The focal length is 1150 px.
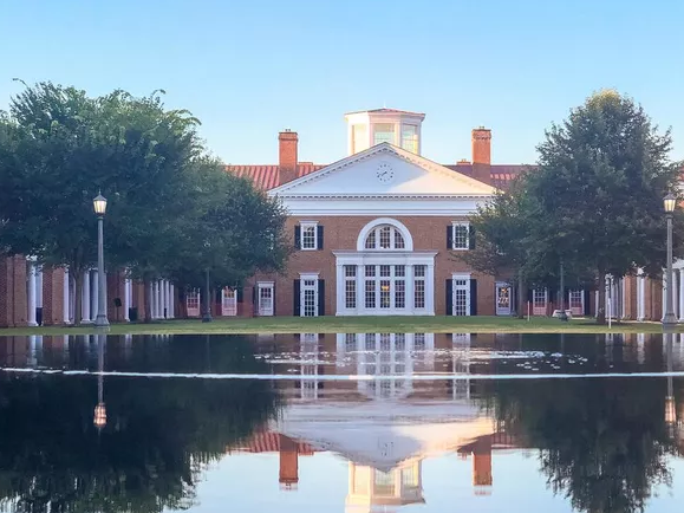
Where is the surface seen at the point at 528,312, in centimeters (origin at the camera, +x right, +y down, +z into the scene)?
(1240, 373, 7606)

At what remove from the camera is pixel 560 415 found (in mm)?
11769

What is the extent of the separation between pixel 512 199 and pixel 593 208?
20772mm

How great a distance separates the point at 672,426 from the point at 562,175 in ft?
132

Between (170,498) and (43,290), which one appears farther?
(43,290)

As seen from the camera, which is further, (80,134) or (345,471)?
(80,134)

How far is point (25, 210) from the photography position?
4837cm

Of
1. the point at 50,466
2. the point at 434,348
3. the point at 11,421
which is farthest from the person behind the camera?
the point at 434,348

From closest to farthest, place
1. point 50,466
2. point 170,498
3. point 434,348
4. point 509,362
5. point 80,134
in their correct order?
1. point 170,498
2. point 50,466
3. point 509,362
4. point 434,348
5. point 80,134

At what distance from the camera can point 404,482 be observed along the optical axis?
7.63 metres

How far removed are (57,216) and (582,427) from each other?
39.5m

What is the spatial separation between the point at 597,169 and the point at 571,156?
218 cm

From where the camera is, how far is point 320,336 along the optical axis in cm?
4046

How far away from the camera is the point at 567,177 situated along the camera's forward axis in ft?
164

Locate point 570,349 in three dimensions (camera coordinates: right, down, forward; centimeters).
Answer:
(561, 228, 2808)

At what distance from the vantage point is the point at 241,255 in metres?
69.1

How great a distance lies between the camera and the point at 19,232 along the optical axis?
47180mm

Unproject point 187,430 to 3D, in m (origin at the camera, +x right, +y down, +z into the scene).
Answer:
(-1.43, 1.61, 10.67)

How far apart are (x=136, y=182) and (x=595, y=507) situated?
41.9m

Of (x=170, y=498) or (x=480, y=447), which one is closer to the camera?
(x=170, y=498)

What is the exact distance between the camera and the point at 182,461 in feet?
28.7

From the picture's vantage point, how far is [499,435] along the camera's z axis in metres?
10.2

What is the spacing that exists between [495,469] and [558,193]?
4414 centimetres
